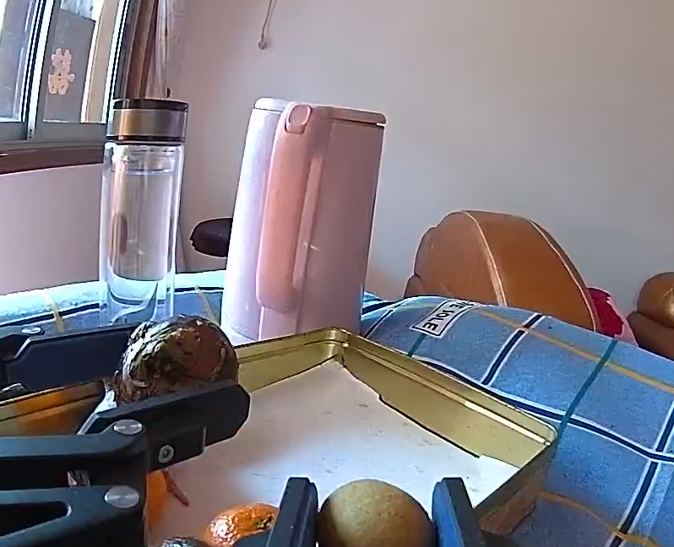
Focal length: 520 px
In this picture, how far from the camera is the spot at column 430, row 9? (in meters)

2.276 m

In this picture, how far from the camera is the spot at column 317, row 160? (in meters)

0.381 m

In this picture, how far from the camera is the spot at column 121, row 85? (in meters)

2.010 m

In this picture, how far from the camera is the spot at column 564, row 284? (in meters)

1.254 m

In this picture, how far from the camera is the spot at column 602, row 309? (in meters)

1.838 m

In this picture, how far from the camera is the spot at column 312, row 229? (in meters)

0.428 m

